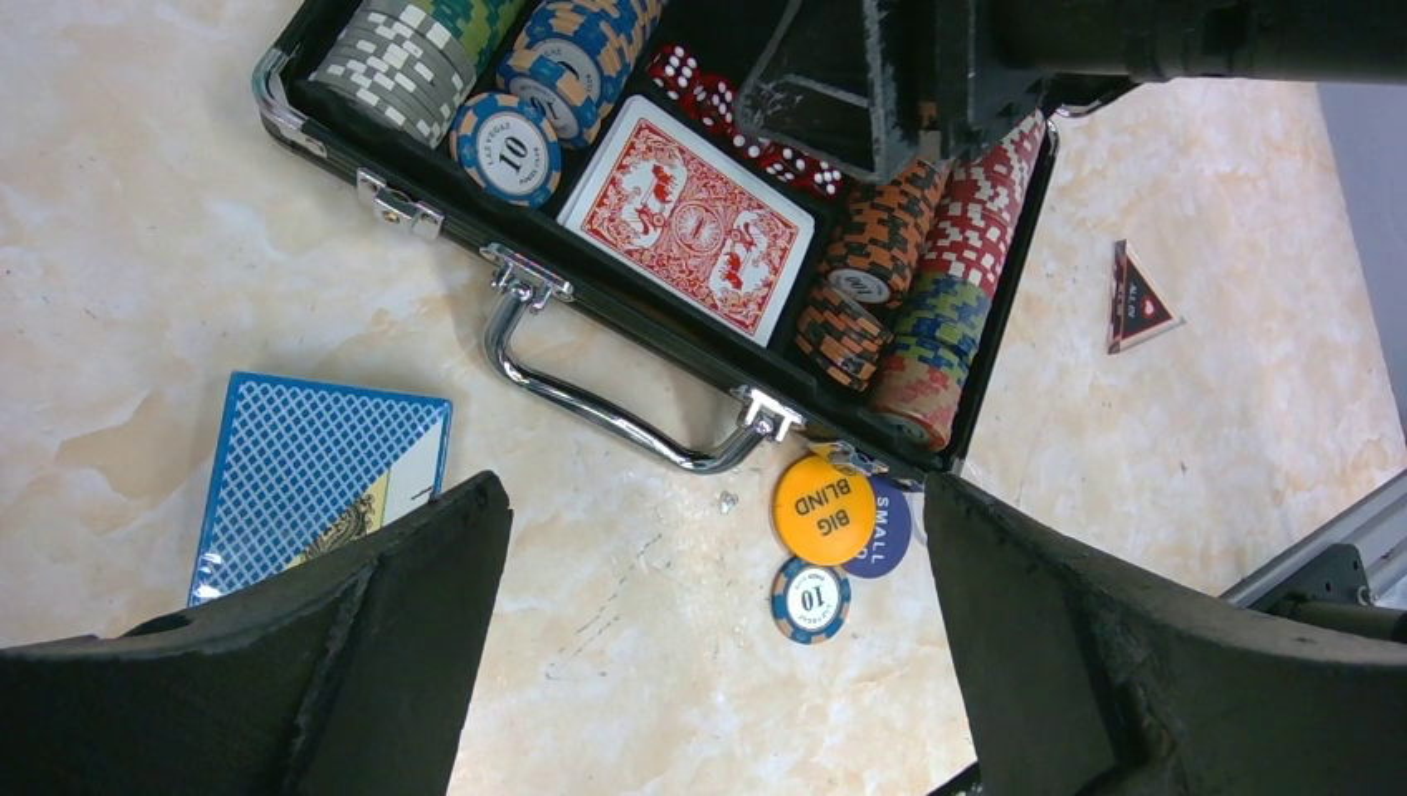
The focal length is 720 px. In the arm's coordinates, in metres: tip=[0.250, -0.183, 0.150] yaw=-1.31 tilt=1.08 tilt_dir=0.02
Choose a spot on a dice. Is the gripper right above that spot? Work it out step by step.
Dice: at (671, 70)
Spot straight below the gripper: (568, 502)
Gap right in the picture ≈ 0.026 m
Gap up in the picture ≈ 0.166 m
Picture right, in the arm's axes = (cos(yaw), sin(yaw)) = (cos(-1.31), sin(-1.31)) = (0.258, -0.966)
Picture up, in the arm's axes = (-sin(yaw), cos(yaw)) = (0.966, 0.258)
Move = gap right × picture right + gap up × picture up = 0.026 × (0.258, -0.966) + 0.166 × (0.966, 0.258) = (0.167, 0.018) m
New position = tip + move = (0.250, -0.183) + (0.167, 0.018) = (0.417, -0.165) m
Distance to move = √(0.167² + 0.018²) = 0.168 m
Lined up (within 0.02 m)? 0.168 ≥ 0.02, so no
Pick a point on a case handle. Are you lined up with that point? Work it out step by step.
Case handle: at (530, 286)
Spot straight below the gripper: (568, 502)
Gap right in the picture ≈ -0.023 m
Gap up in the picture ≈ 0.071 m
Picture right, in the arm's axes = (cos(yaw), sin(yaw)) = (cos(-1.31), sin(-1.31)) = (0.258, -0.966)
Picture up, in the arm's axes = (-sin(yaw), cos(yaw)) = (0.966, 0.258)
Move = gap right × picture right + gap up × picture up = -0.023 × (0.258, -0.966) + 0.071 × (0.966, 0.258) = (0.063, 0.041) m
New position = tip + move = (0.250, -0.183) + (0.063, 0.041) = (0.313, -0.142) m
Distance to move = √(0.063² + 0.041²) = 0.075 m
Lined up (within 0.02 m)? 0.075 ≥ 0.02, so no
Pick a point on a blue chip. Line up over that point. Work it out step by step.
Blue chip: at (505, 140)
Spot straight below the gripper: (568, 502)
Gap right in the picture ≈ -0.034 m
Gap up in the picture ≈ 0.124 m
Picture right, in the arm's axes = (cos(yaw), sin(yaw)) = (cos(-1.31), sin(-1.31)) = (0.258, -0.966)
Picture up, in the arm's axes = (-sin(yaw), cos(yaw)) = (0.966, 0.258)
Move = gap right × picture right + gap up × picture up = -0.034 × (0.258, -0.966) + 0.124 × (0.966, 0.258) = (0.111, 0.065) m
New position = tip + move = (0.250, -0.183) + (0.111, 0.065) = (0.361, -0.118) m
Distance to move = √(0.111² + 0.065²) = 0.129 m
Lined up before moving (within 0.02 m)? 0.129 ≥ 0.02, so no
